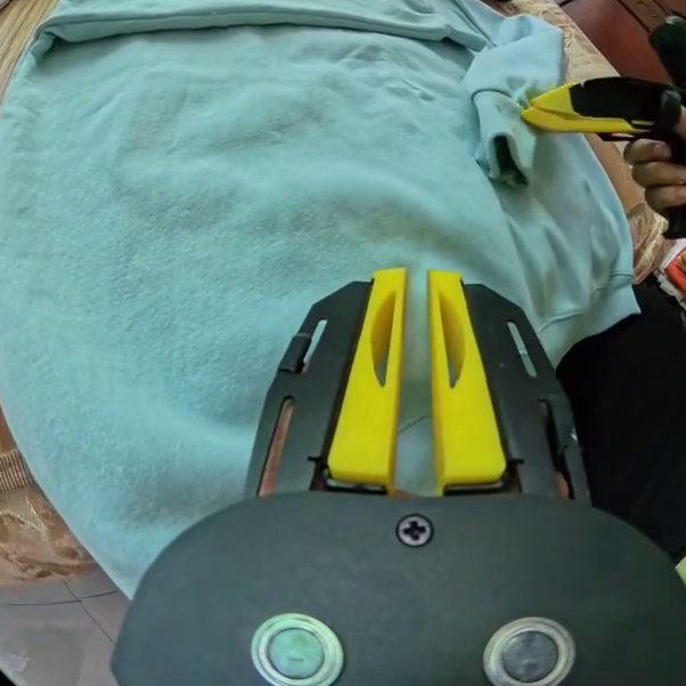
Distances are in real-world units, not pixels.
Input: How distant is the spot at pixel (282,271) from the spot at pixel (356,124)?
Output: approx. 135 mm
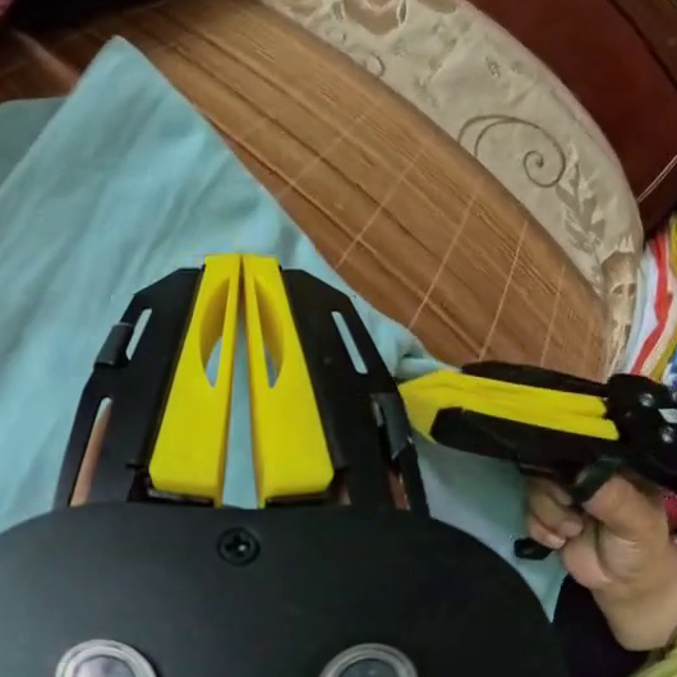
Input: How distant is the spot at pixel (203,529) from the spot at pixel (95,17)?
Output: approx. 425 mm
